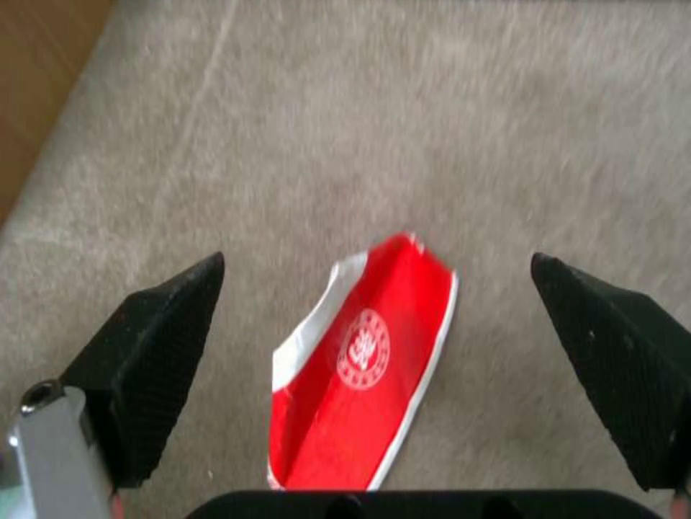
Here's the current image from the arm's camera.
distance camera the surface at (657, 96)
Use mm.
295 mm
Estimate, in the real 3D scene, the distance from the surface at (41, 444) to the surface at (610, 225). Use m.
0.331 m
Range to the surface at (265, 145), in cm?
36.0 cm
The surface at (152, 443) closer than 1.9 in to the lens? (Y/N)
N
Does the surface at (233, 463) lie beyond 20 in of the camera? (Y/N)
N
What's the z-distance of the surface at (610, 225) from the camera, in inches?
10.6 in
